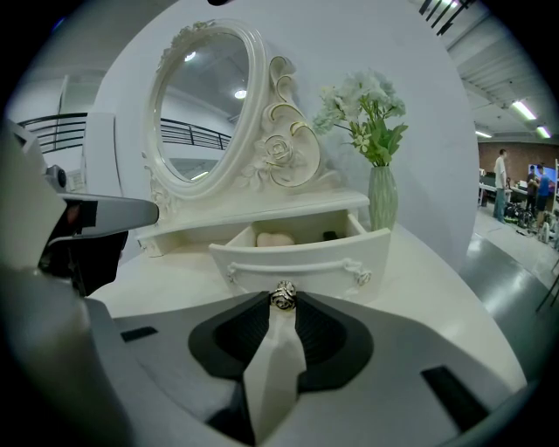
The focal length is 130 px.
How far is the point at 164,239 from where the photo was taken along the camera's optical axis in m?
0.37

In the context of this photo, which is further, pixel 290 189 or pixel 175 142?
pixel 175 142

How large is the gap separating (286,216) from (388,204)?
18.0cm

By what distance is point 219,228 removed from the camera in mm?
350

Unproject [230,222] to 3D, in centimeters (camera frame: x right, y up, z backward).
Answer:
(-7.9, 0.5, -19.4)

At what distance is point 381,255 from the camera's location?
0.10 m

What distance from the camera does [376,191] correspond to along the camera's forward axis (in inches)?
7.73

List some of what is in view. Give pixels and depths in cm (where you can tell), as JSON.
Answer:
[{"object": "drawer", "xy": [301, 257], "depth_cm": 9.9}, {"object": "oval mirror", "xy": [205, 106]}, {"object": "small metal rose-shaped knob", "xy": [281, 296], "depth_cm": 10.1}]

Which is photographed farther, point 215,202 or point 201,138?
point 201,138

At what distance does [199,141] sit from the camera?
137.14 inches

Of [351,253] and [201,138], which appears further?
[201,138]

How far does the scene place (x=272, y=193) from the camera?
11.74 inches

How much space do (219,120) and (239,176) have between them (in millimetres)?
5199

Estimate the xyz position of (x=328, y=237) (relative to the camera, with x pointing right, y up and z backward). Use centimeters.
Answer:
(6.6, -1.6, -17.8)

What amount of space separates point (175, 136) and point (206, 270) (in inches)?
186.13

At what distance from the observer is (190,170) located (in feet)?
11.46

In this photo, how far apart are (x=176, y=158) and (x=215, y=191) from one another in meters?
4.12

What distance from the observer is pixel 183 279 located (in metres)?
0.21
